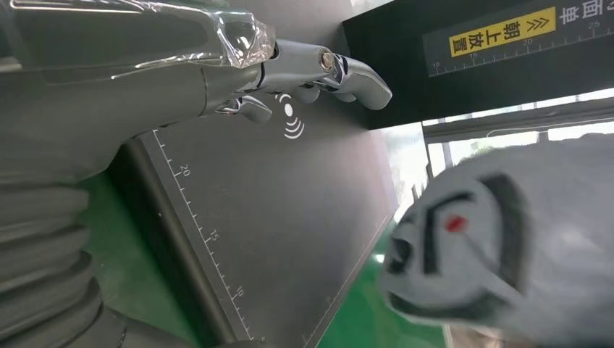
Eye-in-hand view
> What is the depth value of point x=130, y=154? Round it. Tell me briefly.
That's 18 centimeters.
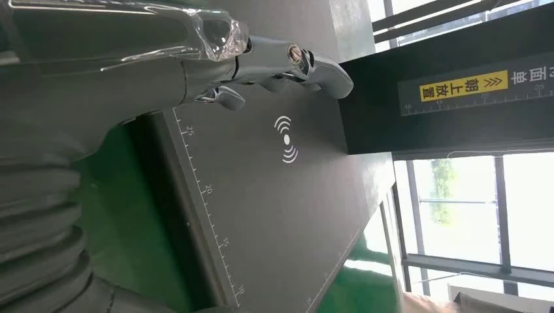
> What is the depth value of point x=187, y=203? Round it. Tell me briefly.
That's 22 centimeters.
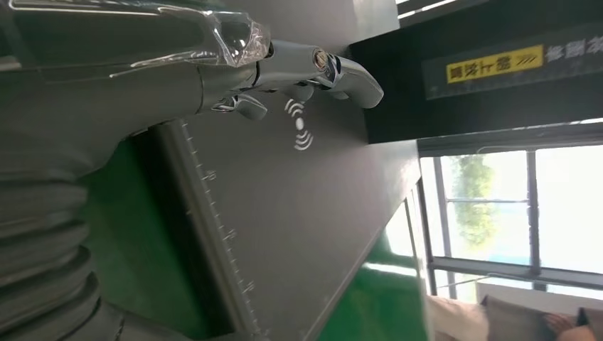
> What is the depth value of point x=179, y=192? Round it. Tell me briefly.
That's 21 centimeters.
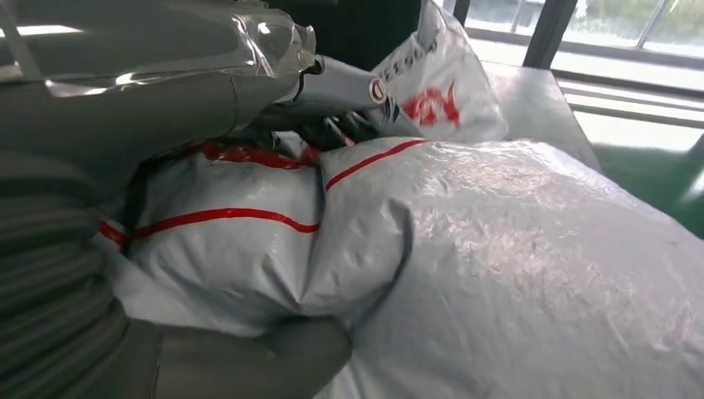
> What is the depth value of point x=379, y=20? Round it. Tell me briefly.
That's 21 centimeters.
